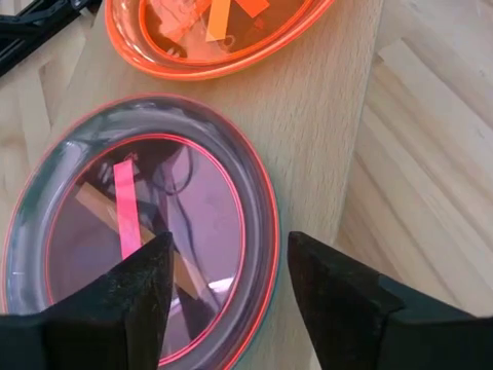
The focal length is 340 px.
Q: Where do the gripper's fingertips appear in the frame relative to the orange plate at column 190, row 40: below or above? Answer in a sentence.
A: In the frame, the gripper's fingertips are below the orange plate at column 190, row 40.
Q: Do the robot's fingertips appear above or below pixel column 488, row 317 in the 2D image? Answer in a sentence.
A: In the 2D image, the robot's fingertips are above pixel column 488, row 317.
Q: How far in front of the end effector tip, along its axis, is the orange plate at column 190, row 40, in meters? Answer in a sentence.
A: Only counting the approach direction, the orange plate at column 190, row 40 is forward of the fingertip plane by 0.128m.
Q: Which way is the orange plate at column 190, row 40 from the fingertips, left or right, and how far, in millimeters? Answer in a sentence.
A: The lateral move that lines the hand up with the orange plate at column 190, row 40 is 18mm to the left.
